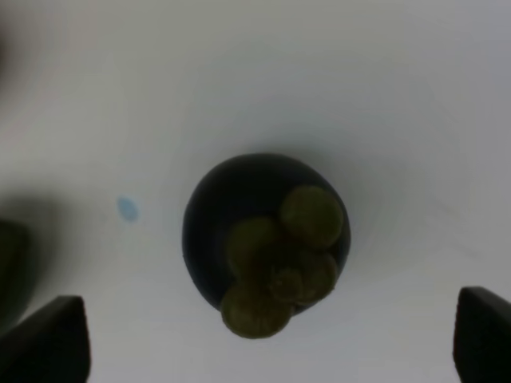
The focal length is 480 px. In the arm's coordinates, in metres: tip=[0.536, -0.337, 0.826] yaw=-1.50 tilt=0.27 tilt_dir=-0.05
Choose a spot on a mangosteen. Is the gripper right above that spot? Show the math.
Mangosteen: pixel (263, 240)
Where the gripper would land: (265, 276)
Gap right in the image ~ 0.000 m
Gap up in the image ~ 0.010 m
Image right, in the arm's axes = (cos(yaw), sin(yaw)) = (cos(-1.50), sin(-1.50)) = (0.071, -0.997)
Image up, in the arm's axes = (-sin(yaw), cos(yaw)) = (0.997, 0.071)
Move = gap right * image right + gap up * image up = 0.000 * (0.071, -0.997) + 0.010 * (0.997, 0.071) = (0.010, 0.001) m
New position = tip + move = (0.536, -0.337) + (0.010, 0.001) = (0.546, -0.336) m
Distance to move = sqrt(0.010**2 + 0.001**2) = 0.010 m
Lined up (within 0.02 m)? 0.010 < 0.02, so yes
